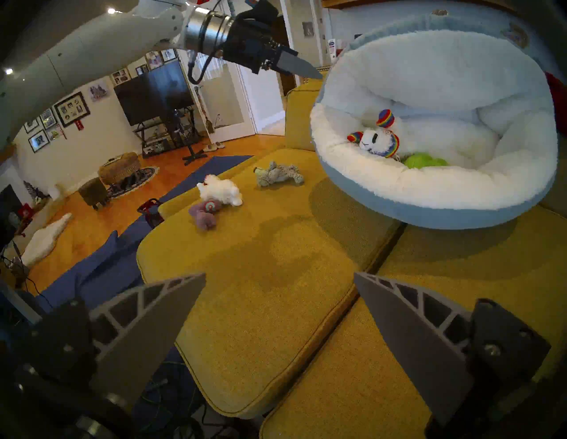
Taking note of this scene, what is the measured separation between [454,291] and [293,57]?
0.430 m

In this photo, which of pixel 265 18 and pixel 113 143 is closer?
pixel 265 18

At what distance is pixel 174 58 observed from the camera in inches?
140.80

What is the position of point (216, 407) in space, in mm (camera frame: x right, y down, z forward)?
(-98, 294, 286)

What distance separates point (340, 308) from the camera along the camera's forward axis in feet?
1.174

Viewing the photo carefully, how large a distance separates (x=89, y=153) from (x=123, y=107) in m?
1.118

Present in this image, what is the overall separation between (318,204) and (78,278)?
2.173 m

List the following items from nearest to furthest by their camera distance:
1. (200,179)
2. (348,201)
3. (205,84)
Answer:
(348,201) → (200,179) → (205,84)

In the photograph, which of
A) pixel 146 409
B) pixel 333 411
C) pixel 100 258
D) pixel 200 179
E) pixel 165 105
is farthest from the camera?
pixel 165 105

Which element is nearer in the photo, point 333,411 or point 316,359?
point 333,411

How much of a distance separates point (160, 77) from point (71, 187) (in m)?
2.705

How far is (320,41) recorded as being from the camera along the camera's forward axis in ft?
6.098

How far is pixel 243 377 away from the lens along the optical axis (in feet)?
0.976

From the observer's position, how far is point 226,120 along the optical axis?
3.587 meters

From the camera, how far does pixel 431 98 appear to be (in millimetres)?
354

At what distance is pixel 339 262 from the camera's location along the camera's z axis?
399 millimetres

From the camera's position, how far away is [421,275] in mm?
325

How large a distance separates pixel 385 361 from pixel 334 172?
314mm

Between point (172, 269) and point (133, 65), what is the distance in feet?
17.350

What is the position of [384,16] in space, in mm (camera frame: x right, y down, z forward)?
(864, -1655, 1431)

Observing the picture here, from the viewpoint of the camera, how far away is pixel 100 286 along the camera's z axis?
1441 millimetres

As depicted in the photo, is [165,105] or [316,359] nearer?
[316,359]

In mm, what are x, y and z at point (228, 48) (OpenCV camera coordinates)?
(-82, -271, 313)
